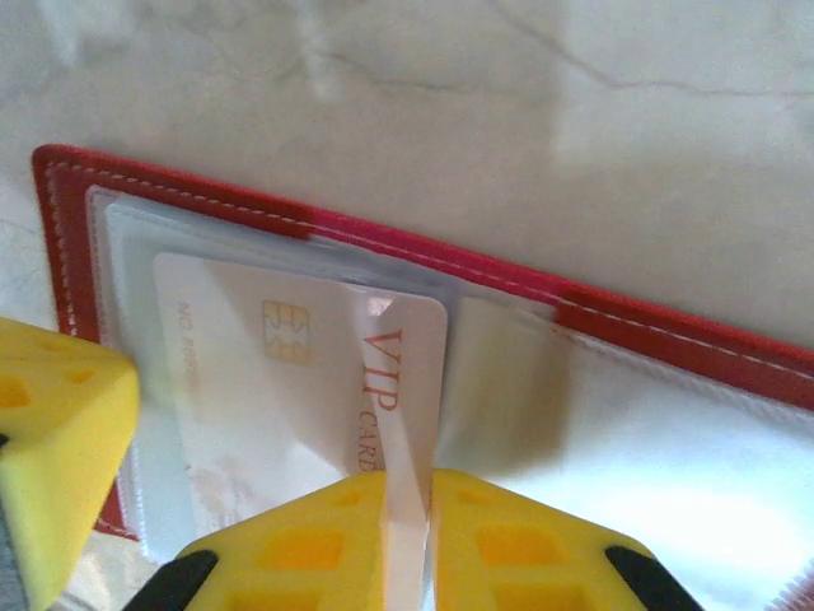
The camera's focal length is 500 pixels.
[request] Check whether the white credit card lies right of the TCP. (yes/no)
[reply] No
[request] Looking down the gripper's axis, how far ahead of the tips is the white credit card, in cm? Answer in a sentence.
[reply] For the fingertips to be even with the white credit card, the arm must advance 0.8 cm.
